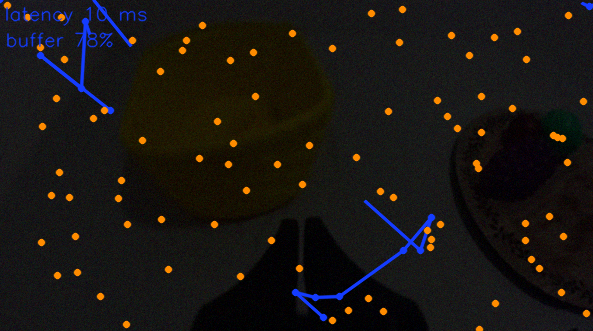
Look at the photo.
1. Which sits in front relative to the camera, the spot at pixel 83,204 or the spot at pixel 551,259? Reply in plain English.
Should be the spot at pixel 551,259.
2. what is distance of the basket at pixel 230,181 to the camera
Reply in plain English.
Depth: 28.7 centimeters.
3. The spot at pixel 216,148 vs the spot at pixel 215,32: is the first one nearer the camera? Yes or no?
yes
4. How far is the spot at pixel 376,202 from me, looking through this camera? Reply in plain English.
It's roughly 36.6 centimeters from the lens.
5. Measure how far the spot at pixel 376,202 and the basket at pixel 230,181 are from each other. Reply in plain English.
It's about 16.7 centimeters.
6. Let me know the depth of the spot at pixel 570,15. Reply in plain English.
59.1 centimeters from the camera.
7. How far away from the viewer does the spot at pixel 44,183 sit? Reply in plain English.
It's about 41.7 centimeters away.
